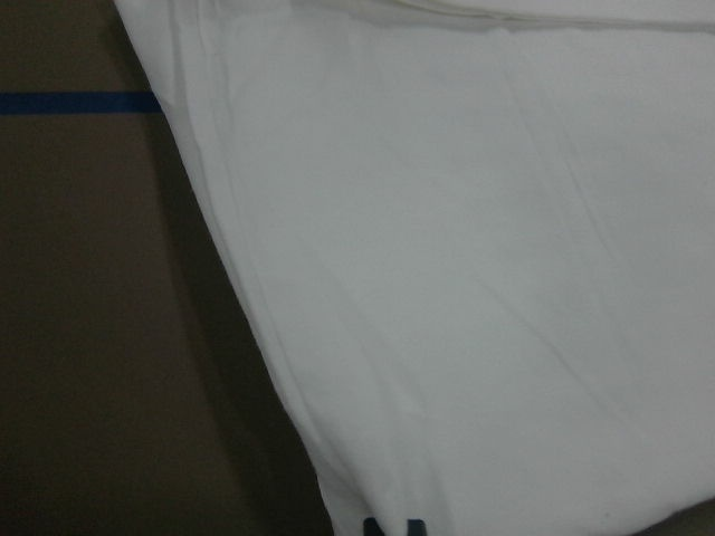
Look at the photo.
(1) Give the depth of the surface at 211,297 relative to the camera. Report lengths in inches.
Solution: 7 in
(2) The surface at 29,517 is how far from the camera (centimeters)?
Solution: 15 cm
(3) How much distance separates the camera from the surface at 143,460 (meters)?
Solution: 0.16 m
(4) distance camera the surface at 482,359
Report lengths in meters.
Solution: 0.20 m
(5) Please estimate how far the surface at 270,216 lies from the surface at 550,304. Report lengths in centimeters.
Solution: 12 cm
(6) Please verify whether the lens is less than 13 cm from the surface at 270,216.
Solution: no
